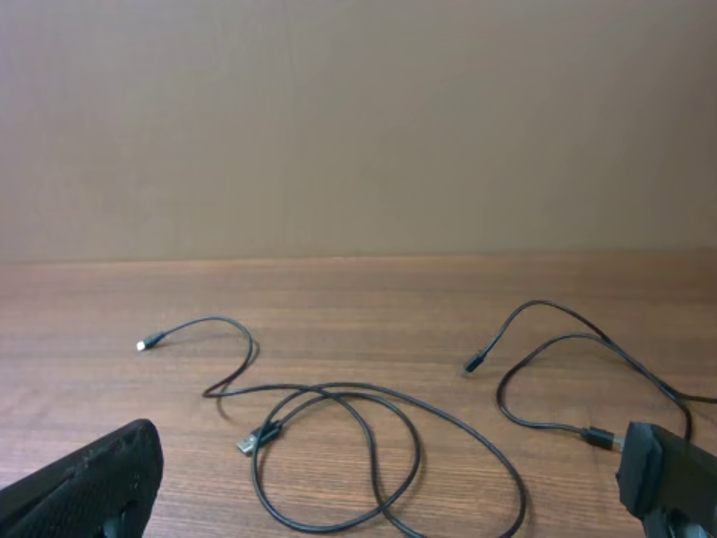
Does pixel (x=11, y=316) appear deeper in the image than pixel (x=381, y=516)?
Yes
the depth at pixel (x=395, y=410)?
37.4 cm
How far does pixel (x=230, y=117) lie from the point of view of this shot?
60.3 cm
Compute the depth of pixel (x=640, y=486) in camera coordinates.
8.7 cm
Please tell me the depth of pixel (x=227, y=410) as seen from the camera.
40.1 cm
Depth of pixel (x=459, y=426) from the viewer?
34.9 cm
